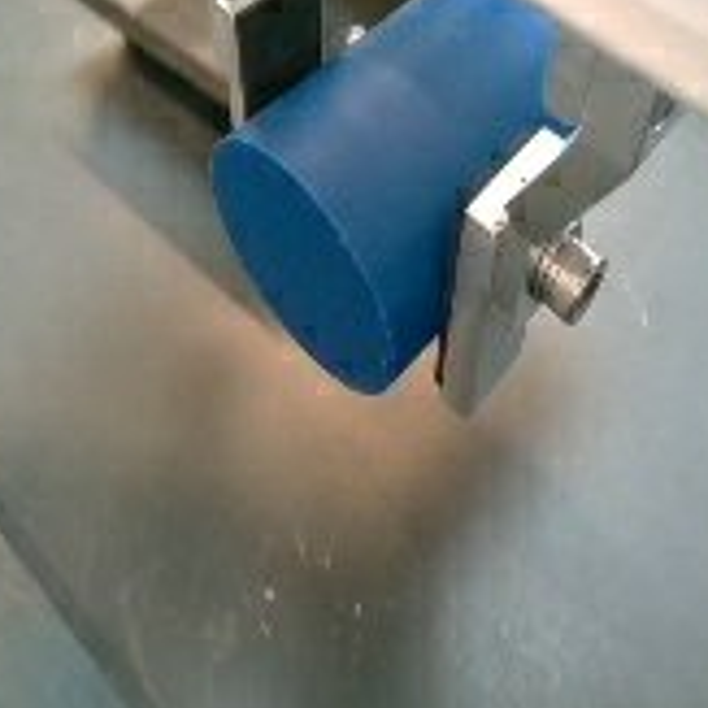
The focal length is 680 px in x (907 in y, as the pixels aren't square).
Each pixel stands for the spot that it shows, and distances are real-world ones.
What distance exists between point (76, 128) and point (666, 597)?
25.1cm

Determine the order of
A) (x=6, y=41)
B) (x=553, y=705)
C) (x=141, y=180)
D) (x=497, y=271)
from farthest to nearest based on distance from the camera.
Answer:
(x=6, y=41), (x=141, y=180), (x=553, y=705), (x=497, y=271)

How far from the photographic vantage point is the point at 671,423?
205 millimetres

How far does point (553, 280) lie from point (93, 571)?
14.1cm

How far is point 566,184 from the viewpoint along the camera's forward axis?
0.103 m

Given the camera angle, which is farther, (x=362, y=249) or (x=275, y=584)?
(x=275, y=584)

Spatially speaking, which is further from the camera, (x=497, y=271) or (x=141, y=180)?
(x=141, y=180)

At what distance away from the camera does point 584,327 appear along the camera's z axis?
22.3cm

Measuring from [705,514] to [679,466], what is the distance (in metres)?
0.013

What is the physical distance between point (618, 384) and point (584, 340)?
0.051ft

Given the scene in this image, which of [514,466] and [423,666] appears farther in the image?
[514,466]

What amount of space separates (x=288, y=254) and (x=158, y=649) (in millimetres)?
93

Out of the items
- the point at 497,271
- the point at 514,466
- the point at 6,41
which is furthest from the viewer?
the point at 6,41

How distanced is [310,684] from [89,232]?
153 millimetres

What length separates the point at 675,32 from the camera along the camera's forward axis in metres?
0.068

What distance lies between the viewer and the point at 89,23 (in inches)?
12.39

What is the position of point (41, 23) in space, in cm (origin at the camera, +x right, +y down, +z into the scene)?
(-14.6, -11.5, 31.6)

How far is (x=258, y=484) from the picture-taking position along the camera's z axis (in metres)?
0.198

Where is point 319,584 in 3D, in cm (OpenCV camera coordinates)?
(-0.9, 4.7, 18.3)

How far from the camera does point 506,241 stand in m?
0.107

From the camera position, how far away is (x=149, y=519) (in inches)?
7.61

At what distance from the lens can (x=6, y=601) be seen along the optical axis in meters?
0.163

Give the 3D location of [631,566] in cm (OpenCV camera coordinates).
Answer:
(7.6, 4.4, 18.3)
